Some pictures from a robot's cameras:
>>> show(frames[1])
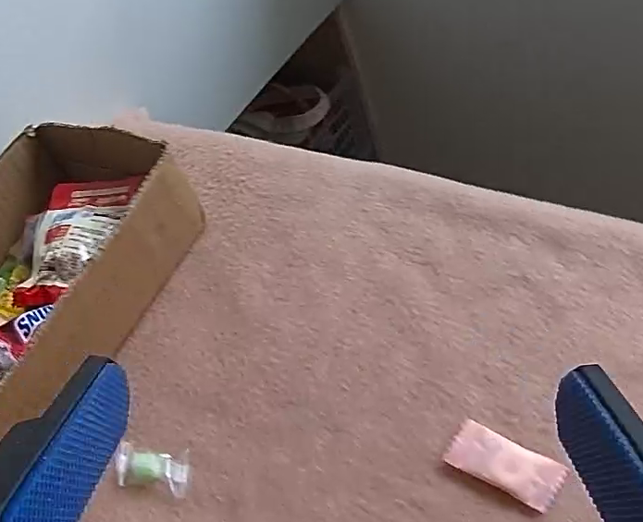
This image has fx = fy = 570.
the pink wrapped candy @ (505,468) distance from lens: 21.7 cm.
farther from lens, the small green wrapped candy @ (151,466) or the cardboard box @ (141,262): The cardboard box.
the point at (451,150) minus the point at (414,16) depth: 17.8 cm.
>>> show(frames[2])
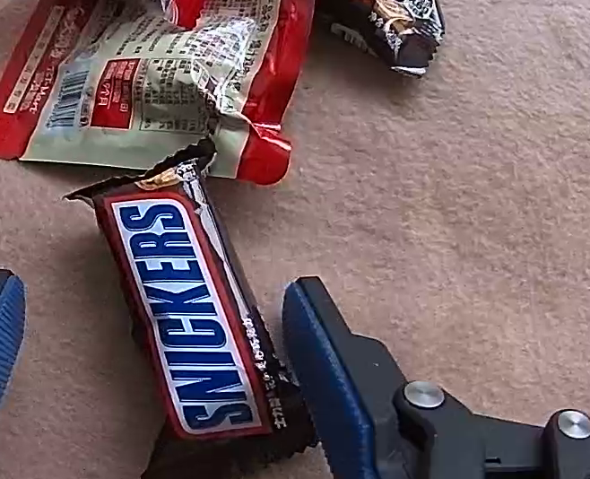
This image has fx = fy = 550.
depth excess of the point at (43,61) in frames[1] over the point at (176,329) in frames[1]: 10.9 cm.
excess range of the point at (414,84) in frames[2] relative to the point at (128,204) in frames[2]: 4.1 cm.
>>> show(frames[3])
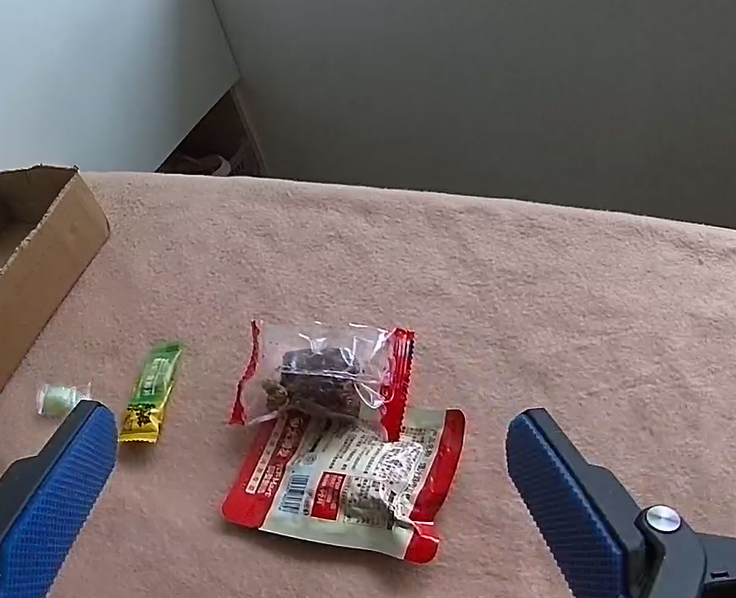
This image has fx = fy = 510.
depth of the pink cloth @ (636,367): 23.1 cm.
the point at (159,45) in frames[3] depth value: 62.1 cm.
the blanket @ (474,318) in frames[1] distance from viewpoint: 26.7 cm.
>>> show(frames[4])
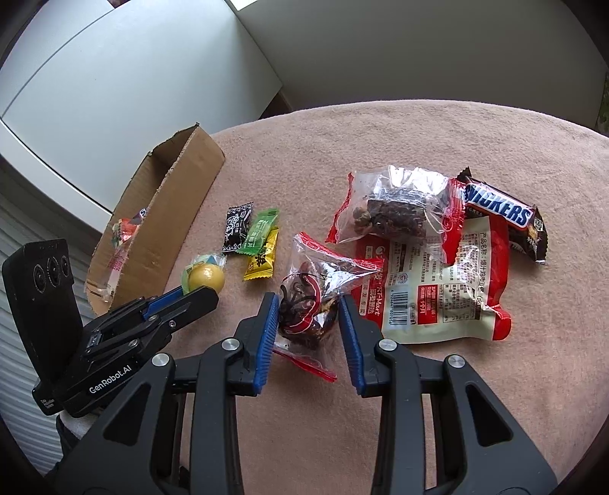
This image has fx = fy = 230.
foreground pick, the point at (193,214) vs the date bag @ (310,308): The date bag @ (310,308).
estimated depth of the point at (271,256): 17.5 cm.
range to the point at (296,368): 13.2 cm.
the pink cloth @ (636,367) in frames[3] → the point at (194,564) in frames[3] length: 23.2 cm.
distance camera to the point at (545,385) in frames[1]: 23.6 cm.
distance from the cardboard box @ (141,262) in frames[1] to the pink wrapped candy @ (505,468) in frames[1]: 21.9 cm.
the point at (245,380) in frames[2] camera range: 10.9 cm.
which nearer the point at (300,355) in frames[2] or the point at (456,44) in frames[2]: The point at (300,355) in frames[2].
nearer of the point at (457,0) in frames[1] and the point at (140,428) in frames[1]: The point at (140,428) in frames[1].
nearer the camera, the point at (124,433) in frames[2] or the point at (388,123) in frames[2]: The point at (124,433) in frames[2].
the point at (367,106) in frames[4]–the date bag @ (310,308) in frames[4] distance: 21.9 cm.
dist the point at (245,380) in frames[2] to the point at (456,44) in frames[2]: 12.1 cm.
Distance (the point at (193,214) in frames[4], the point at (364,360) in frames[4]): 25.2 cm.
